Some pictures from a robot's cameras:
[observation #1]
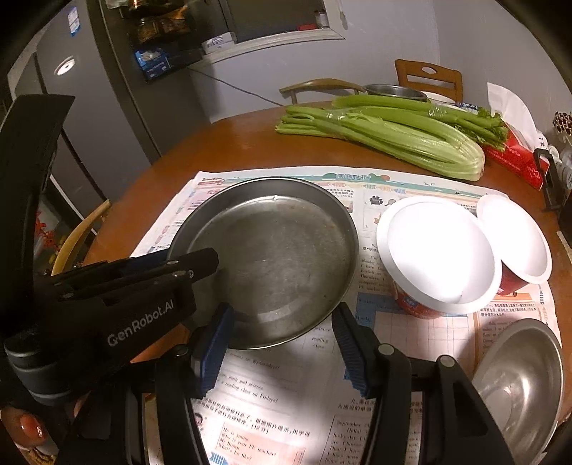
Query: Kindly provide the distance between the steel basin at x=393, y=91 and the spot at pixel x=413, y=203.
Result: approx. 19.5 inches
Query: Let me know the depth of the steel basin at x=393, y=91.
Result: approx. 16.3 inches
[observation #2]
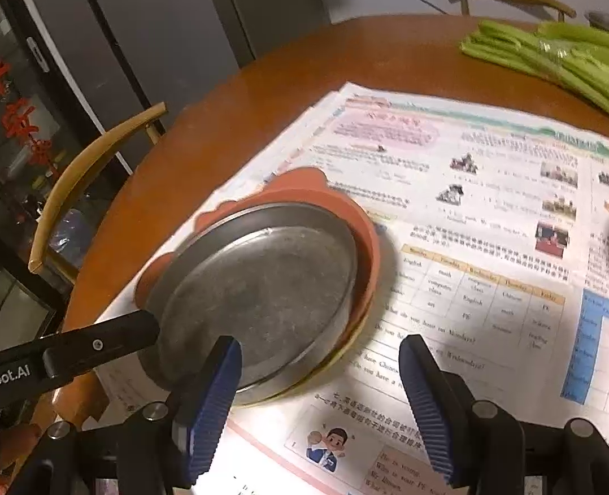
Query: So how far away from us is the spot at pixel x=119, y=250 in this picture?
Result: approx. 12.3 inches
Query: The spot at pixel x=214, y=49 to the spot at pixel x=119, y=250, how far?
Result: approx. 29.7 inches
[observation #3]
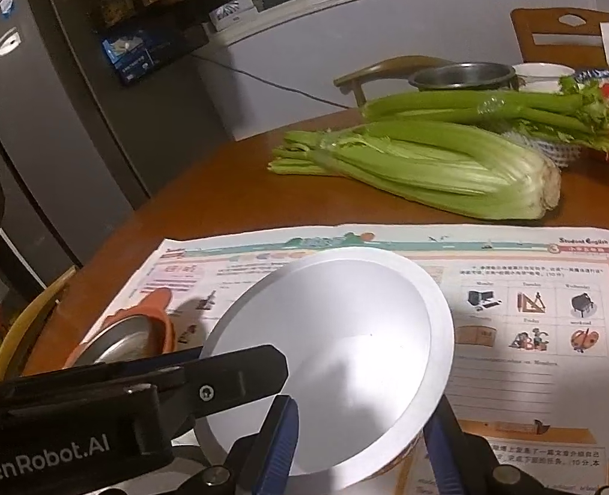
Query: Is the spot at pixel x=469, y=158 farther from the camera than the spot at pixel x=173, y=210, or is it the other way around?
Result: the spot at pixel x=173, y=210
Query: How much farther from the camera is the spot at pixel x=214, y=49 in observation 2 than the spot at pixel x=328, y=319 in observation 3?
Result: 25.6 inches
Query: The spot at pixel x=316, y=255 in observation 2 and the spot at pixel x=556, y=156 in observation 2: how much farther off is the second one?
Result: approx. 1.7 inches
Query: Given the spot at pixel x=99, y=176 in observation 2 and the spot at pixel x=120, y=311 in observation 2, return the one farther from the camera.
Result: the spot at pixel x=99, y=176 in observation 2
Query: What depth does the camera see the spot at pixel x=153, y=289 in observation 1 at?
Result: approx. 2.6 inches
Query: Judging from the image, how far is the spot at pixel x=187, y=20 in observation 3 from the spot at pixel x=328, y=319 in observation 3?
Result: approx. 58.7 inches
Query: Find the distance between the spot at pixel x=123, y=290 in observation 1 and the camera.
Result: approx. 2.5 inches
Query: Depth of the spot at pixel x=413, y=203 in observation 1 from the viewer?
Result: approx. 6.2 inches
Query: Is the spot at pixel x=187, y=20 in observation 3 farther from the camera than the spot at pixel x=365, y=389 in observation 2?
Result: yep
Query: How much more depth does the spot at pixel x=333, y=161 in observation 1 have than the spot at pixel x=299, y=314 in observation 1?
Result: approx. 6.9 inches
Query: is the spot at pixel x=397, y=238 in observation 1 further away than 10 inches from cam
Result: nope
